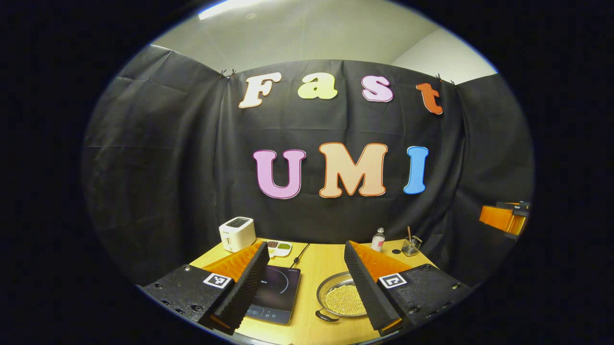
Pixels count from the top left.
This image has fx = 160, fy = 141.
depth reading for the bottle seen at [378, 239]: 22.8 inches
Euclidean the sectioned dish seen at [279, 247]–pixel [373, 121]: 34.7 inches
direct distance the bottle seen at [378, 239]–the white toaster seen at [237, 233]: 25.7 inches
depth to the sectioned dish seen at [279, 247]: 28.1 inches
spatial distance pixel [308, 156] to the wooden table seen at [321, 261]: 23.1 inches
depth to pixel [243, 212]: 33.8 inches
pixel [290, 280] to pixel [339, 132] dist: 29.6 inches
